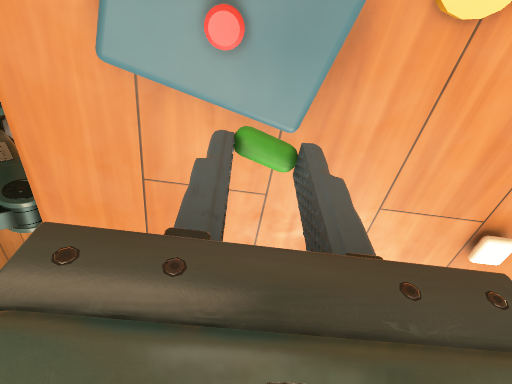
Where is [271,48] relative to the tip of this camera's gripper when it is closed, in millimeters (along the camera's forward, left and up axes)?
(51, -6, 79)

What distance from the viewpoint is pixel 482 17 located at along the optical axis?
0.214 metres

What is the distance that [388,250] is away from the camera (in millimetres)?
375

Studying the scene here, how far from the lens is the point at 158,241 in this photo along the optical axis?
64mm

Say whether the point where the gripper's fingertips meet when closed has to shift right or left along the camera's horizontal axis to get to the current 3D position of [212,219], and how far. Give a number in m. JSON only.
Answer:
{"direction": "left", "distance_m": 0.018}

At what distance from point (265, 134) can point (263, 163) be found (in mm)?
14

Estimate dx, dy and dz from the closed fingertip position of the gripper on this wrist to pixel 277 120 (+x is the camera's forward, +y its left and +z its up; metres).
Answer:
(0.082, -0.012, 0.037)

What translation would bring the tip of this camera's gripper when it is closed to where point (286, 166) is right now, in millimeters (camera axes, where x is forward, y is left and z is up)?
(-4, -11, -7)

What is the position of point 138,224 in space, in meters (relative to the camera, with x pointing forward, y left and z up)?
(0.345, 0.137, -0.038)

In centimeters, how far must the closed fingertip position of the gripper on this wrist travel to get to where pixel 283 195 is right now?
17.3

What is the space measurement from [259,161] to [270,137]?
1.3 cm

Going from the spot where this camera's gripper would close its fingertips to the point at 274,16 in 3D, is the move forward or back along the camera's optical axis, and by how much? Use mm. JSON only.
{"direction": "forward", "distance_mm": 40}

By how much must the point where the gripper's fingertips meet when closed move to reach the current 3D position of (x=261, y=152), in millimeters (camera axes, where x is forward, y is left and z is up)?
(-8, 2, 0)

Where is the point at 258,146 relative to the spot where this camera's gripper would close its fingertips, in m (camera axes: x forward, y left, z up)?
(-0.010, 0.003, 0.002)

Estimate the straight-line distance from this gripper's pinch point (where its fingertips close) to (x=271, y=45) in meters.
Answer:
0.095

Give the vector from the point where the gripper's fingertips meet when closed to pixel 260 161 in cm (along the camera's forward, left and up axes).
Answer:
(-0.5, 0.2, -0.4)

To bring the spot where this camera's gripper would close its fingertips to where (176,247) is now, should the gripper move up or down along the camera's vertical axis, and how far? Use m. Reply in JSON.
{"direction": "down", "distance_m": 0.031}

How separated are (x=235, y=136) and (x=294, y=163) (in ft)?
0.106

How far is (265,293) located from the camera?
5.8 cm

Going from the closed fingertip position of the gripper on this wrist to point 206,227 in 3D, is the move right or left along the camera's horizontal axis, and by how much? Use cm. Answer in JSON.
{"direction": "left", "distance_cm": 1.9}
